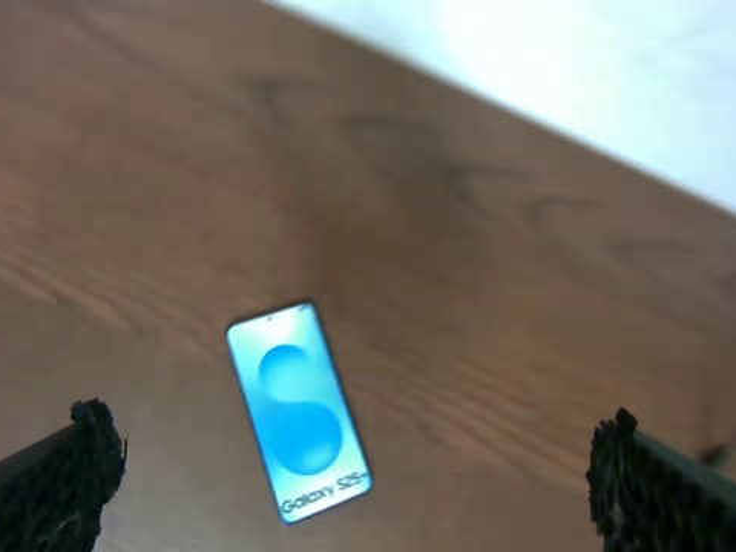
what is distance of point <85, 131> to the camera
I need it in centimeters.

41.5cm

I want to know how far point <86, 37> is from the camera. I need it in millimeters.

439mm

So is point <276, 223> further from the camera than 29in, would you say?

no

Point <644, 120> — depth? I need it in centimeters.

49.2cm

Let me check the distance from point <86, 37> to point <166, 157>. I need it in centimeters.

13.8cm

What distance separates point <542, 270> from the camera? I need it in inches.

19.2in

